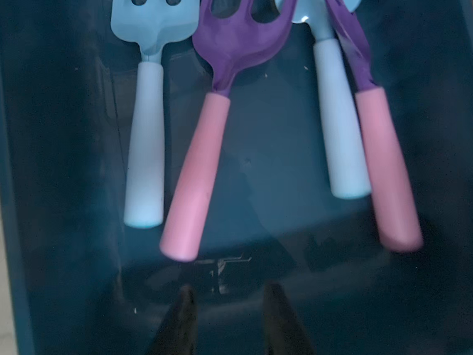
Quick one: gripper-relative move to the light blue fork at (154, 23), all three components? Left 0.053 meters, up 0.070 meters, forward 0.137 meters
